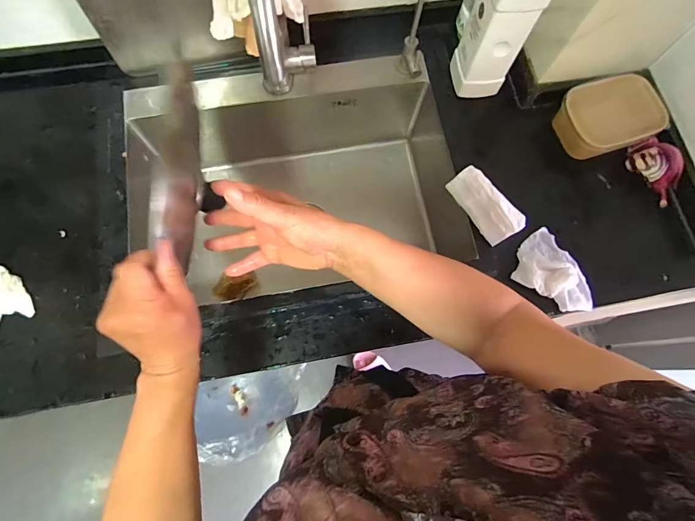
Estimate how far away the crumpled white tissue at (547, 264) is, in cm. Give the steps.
Endpoints: (525, 240), (590, 311)
Physical size ≈ 15.0 cm
Size in pixels = √((590 - 525)² + (311 - 240)²) = 96 px
Focal length ≈ 380 px
Distance from the camera = focal length · physical size / size in pixels = 380 · 15.0 / 96 = 59.4 cm
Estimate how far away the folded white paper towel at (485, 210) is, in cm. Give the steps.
Endpoints: (458, 172), (511, 236)
Physical size ≈ 13.2 cm
Size in pixels = √((511 - 458)² + (236 - 172)²) = 83 px
Distance from the camera = focal length · physical size / size in pixels = 380 · 13.2 / 83 = 60.4 cm
